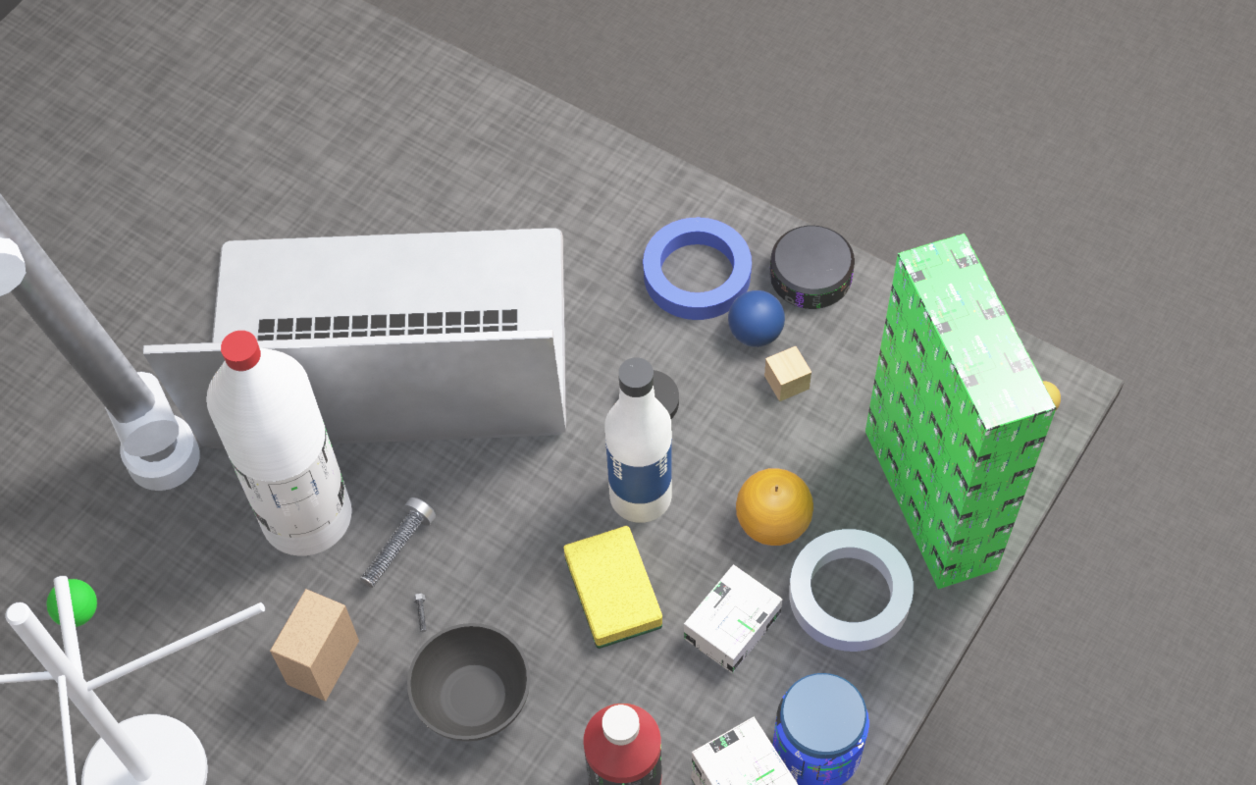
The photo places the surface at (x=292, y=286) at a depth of 188cm.
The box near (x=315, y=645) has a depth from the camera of 160cm.
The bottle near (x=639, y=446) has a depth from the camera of 162cm.
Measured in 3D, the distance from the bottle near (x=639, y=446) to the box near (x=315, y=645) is 33cm.
